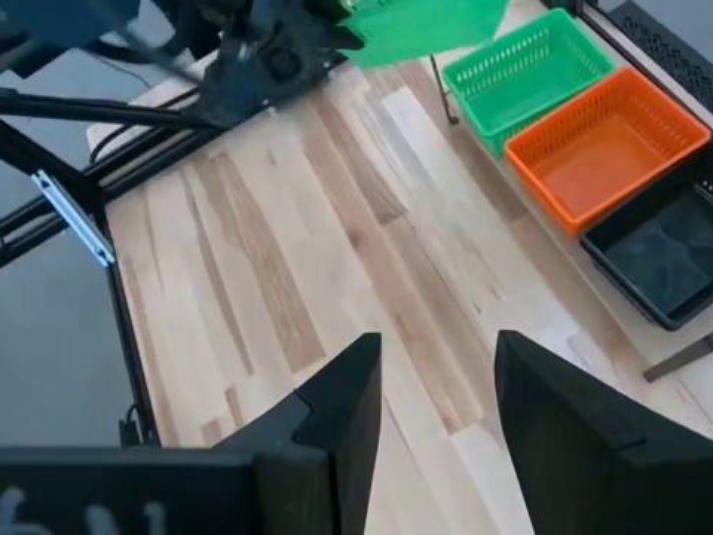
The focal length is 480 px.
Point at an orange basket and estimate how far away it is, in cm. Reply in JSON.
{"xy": [600, 146], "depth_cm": 51.6}
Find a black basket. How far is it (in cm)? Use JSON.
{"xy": [700, 229], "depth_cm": 46.5}
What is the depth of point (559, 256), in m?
0.544
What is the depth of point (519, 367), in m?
0.089
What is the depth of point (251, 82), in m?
0.298
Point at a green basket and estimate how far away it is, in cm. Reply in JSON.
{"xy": [544, 61], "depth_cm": 58.4}
